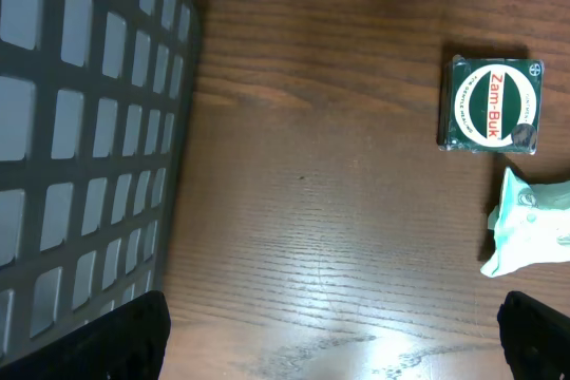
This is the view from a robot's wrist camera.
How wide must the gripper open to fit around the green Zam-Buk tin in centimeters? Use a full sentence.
The width of the green Zam-Buk tin is 6.5 centimeters.

